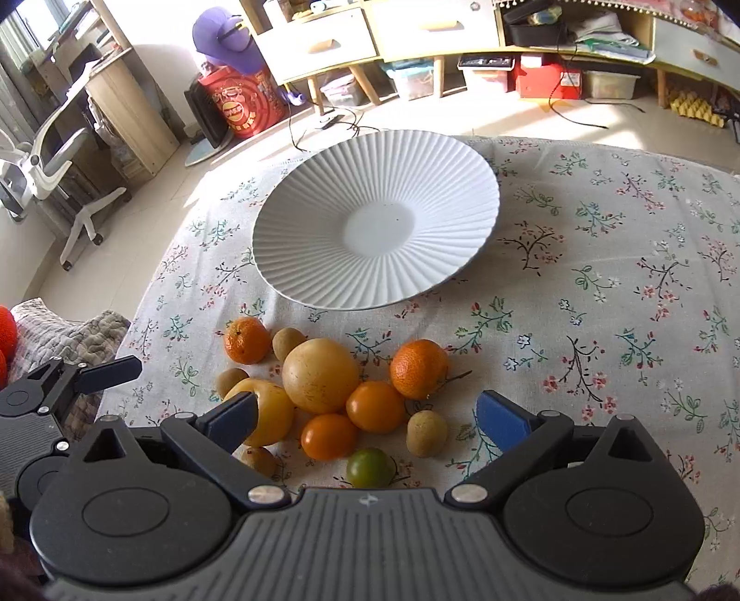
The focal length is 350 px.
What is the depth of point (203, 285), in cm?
32.8
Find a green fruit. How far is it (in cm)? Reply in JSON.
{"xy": [371, 468], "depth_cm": 18.2}
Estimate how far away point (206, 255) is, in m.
0.352
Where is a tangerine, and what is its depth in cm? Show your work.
Location: (248, 341)
Endpoints: (247, 316), (247, 364)
Size in pixels = 364 - 316 = 48 px
True size ~ 3.6 cm
Distance from the camera = focal length * true size / size in pixels = 350 * 3.6 / 48 = 26.2 cm
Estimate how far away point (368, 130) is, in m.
0.975
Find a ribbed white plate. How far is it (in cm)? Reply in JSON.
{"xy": [381, 216], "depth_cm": 30.1}
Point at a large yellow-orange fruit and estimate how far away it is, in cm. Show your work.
Location: (319, 370)
Endpoints: (297, 406), (340, 344)
Size in pixels = sqrt((340 - 297)**2 + (406 - 344)**2) = 75 px
True size ~ 4.7 cm
Distance from the camera = focal length * true size / size in pixels = 350 * 4.7 / 75 = 21.9 cm
